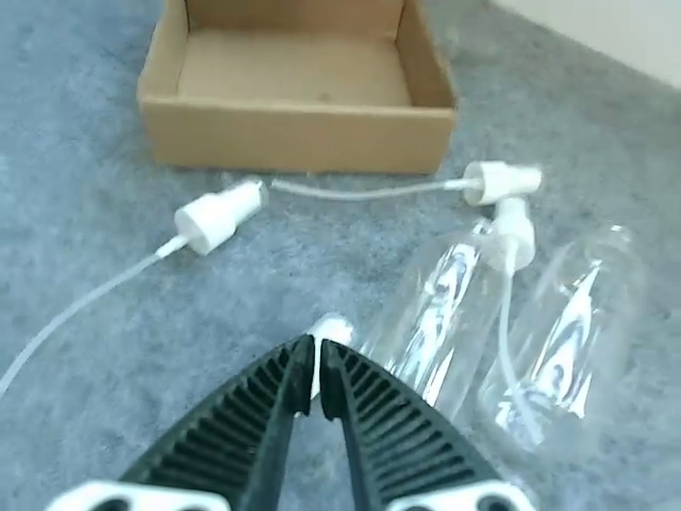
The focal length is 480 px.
Query: Which of pixel (398, 272) or pixel (425, 428) is the shorter distance from the camera? Reply in plain English.
Result: From the camera's viewpoint, the closer of pixel (398, 272) and pixel (425, 428) is pixel (425, 428).
Query: is the camera less than 12 centimetres away from pixel (97, 126)
(yes/no)
Result: no
Query: How far away does pixel (347, 361) sit from the point where this was shot? Use centimeters. Roughly is fine. Reply in plain English.
Result: From where the picture was taken, pixel (347, 361) is about 12 centimetres away.
